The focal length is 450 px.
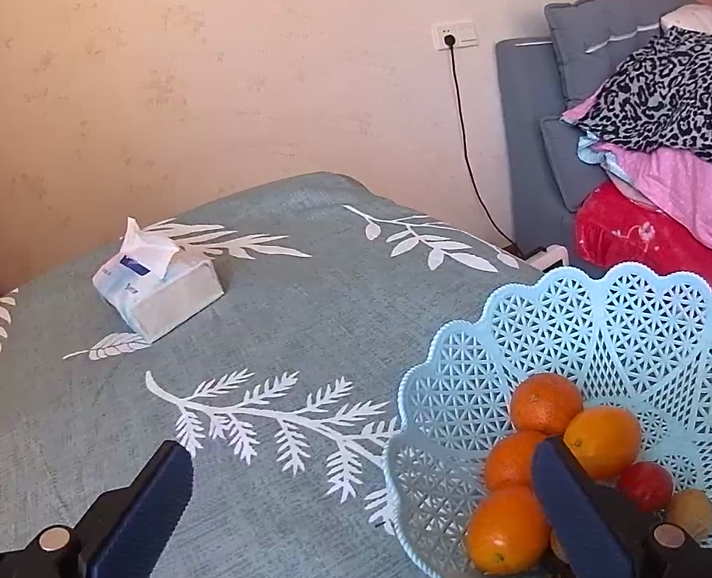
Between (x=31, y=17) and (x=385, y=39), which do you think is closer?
(x=31, y=17)

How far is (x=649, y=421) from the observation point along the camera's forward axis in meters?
0.204

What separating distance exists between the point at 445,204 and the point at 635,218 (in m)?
0.652

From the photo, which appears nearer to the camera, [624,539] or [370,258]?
[624,539]

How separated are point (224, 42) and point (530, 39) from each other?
1034 mm

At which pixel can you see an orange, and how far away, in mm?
[602, 441], 174 mm

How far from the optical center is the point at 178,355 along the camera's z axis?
355 mm

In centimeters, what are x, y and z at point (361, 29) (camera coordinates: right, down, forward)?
(1.5, -77.1, 118.2)

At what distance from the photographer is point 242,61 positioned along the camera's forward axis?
1.081 m

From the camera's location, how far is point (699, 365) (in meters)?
0.199

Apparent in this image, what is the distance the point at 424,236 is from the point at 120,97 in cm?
96.5

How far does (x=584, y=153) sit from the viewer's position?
129.4 cm

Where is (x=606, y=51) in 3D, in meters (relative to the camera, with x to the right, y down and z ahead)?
(0.872, -0.854, 1.255)

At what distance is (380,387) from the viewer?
0.955 ft

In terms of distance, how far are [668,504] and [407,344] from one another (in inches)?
8.16

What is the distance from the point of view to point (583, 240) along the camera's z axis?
1.355m

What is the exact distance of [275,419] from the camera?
0.282 meters

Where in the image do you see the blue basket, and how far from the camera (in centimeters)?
[646,318], 22.8 centimeters

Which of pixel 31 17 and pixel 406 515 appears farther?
pixel 31 17
